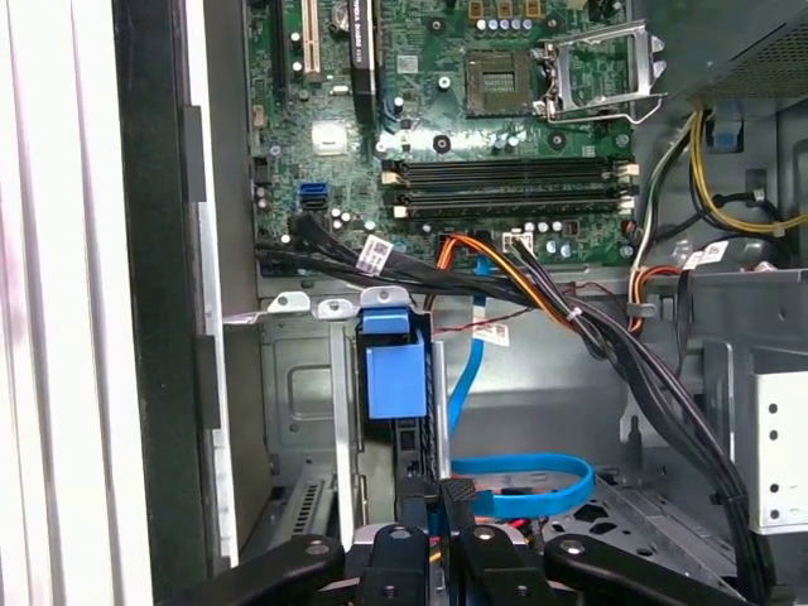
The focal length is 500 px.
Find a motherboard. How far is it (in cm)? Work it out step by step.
Location: (399, 129)
Edges: (251, 132), (630, 132)
Size in the image = 630 − 251 = 379 px
Real size ≈ 24.7 cm
Depth = focal length × real size / size in the image = 500 × 24.7 / 379 = 32.6 cm
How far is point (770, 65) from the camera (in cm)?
25.4
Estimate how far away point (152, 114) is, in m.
0.16
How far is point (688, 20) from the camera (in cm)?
27.8
